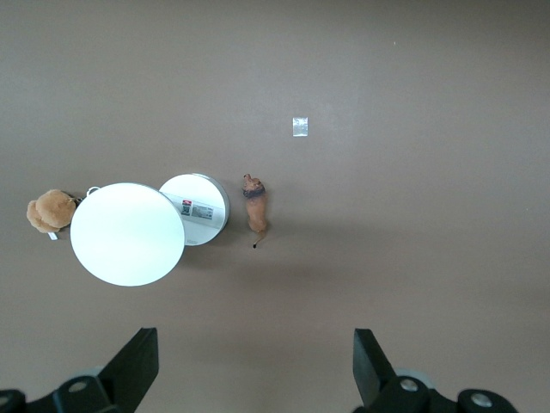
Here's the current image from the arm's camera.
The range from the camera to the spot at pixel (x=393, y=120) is 21.0 in.
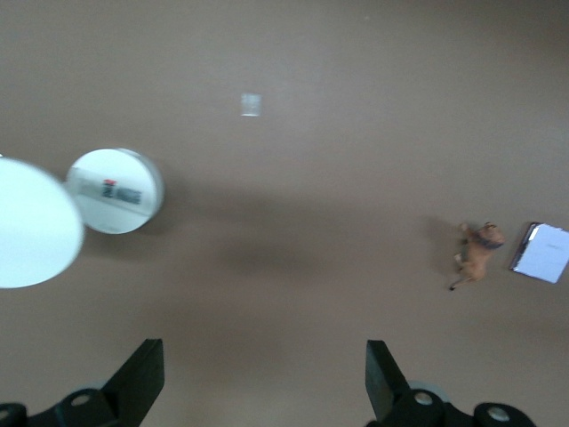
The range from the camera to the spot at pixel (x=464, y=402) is 24.2 in.
